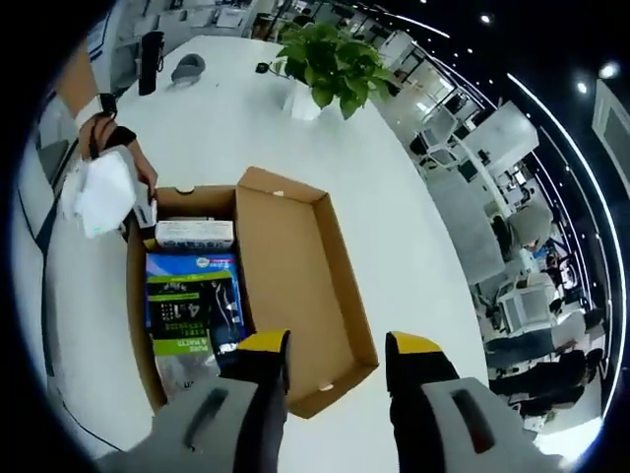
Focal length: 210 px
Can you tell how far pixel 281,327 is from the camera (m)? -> 0.228
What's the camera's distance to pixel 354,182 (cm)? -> 54.7
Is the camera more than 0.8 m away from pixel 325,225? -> no
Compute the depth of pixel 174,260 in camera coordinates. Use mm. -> 216
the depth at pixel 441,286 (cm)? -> 53.6
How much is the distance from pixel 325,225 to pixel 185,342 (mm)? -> 278
